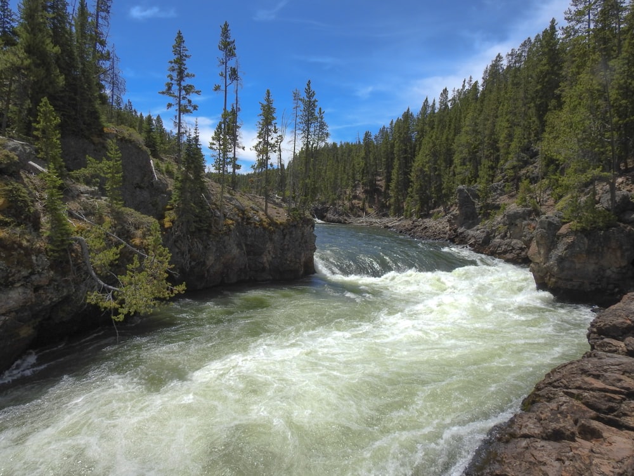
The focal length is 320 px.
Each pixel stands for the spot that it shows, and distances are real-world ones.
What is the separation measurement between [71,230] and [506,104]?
62905mm

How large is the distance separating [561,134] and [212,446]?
3054 centimetres

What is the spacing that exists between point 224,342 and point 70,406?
4.88 m

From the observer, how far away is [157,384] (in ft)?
29.6

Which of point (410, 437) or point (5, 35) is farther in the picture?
point (5, 35)

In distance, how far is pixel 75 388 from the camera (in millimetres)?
8820

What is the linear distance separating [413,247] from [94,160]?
102 feet

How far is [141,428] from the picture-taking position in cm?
723

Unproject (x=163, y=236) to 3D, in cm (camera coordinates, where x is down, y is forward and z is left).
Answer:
(-8, 1712, 816)

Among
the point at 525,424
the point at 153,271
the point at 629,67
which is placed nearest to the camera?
the point at 525,424

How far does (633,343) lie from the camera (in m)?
8.41

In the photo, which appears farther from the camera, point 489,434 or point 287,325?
point 287,325

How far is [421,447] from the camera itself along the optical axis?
6.89 meters

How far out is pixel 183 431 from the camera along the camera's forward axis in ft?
23.6

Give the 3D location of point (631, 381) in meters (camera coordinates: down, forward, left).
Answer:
(3.08, 6.92, -6.75)

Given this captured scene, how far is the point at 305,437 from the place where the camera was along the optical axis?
721cm

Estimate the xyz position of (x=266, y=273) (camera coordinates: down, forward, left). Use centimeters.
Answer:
(251, 2261, 353)

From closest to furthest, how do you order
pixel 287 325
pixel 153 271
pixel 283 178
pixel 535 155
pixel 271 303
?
pixel 153 271
pixel 287 325
pixel 271 303
pixel 535 155
pixel 283 178

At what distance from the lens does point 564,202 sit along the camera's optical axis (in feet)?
71.1

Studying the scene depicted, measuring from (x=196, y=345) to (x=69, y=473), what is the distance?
5679 mm

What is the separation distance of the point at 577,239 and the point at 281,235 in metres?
18.5

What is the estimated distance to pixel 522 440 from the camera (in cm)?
633

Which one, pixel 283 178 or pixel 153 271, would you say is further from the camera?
pixel 283 178
